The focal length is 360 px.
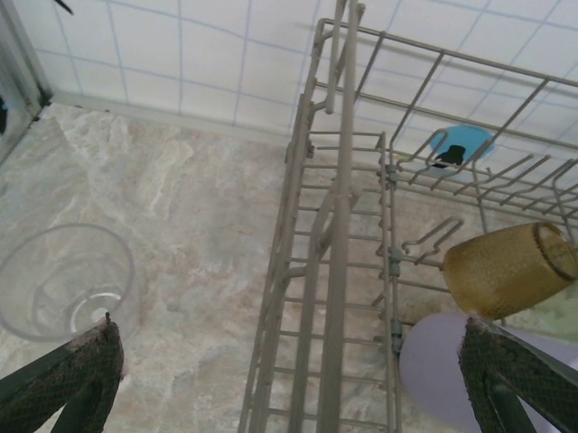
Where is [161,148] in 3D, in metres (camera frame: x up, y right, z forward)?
(0.083, -0.151, 0.420)

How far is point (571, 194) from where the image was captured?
0.477 m

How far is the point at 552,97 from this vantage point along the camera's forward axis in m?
0.410

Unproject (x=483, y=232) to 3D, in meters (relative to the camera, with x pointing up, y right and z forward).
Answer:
(-0.017, 0.241, 0.434)

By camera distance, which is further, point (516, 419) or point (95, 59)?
point (95, 59)

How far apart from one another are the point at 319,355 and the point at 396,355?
7.5 cm

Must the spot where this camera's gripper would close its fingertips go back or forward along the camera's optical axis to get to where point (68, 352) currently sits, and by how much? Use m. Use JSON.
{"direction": "back", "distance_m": 0.021}

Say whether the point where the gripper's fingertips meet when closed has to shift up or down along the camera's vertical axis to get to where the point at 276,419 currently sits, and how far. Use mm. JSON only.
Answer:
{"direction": "down", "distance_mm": 131}

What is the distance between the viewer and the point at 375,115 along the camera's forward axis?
45.5 cm

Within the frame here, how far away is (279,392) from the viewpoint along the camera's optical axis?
0.297m

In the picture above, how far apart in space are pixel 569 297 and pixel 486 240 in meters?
0.177

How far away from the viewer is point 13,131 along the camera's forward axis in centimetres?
40.1

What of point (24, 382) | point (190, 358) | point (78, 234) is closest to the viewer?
point (24, 382)

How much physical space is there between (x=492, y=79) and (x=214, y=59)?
322 mm

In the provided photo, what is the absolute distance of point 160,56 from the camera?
41.5 centimetres

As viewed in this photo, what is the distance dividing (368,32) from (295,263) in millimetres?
250

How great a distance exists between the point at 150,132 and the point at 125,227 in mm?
138

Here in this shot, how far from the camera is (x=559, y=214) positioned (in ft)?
1.529

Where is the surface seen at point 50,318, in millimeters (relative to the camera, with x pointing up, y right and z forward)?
(-85, -202, 297)

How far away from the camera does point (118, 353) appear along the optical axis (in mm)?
94

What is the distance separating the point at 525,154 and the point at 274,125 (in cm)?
34.8

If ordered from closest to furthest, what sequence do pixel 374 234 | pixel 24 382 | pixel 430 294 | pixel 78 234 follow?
1. pixel 24 382
2. pixel 78 234
3. pixel 430 294
4. pixel 374 234

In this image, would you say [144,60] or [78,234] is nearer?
[78,234]

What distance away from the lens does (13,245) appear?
32.6cm

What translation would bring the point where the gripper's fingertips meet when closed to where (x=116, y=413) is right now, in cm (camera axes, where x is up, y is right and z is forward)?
(-11.7, -13.3, 17.3)

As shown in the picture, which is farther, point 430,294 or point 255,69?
point 255,69

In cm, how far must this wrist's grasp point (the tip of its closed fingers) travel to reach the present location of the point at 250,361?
23.2
